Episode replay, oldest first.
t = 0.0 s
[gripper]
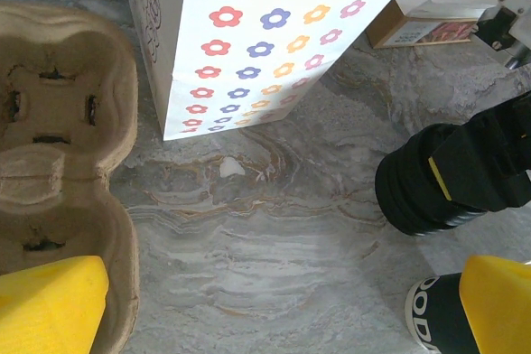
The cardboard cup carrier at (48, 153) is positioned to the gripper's left.
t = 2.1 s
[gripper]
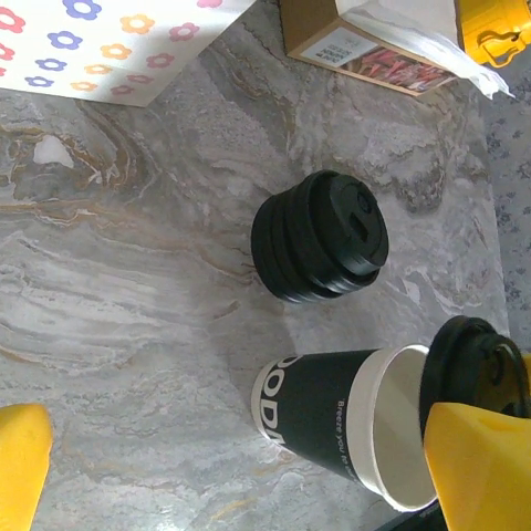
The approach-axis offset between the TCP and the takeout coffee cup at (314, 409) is 12.0 cm.
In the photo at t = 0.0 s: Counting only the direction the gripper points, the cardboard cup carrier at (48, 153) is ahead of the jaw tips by 10.5 cm.
